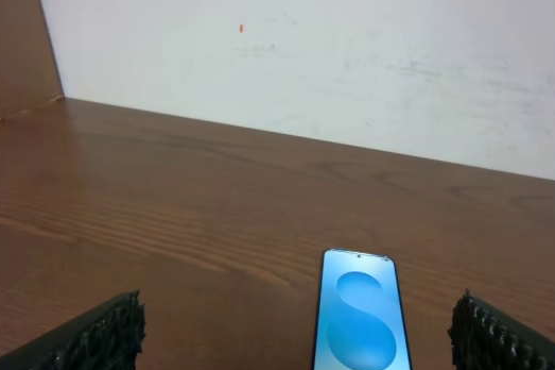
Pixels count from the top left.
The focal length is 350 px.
The distance between the camera and the phone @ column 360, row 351 comes out to 26 centimeters.
Relative to the end effector, the phone falls on the right.
To be aimed dead at the phone, I should move in my camera view down.
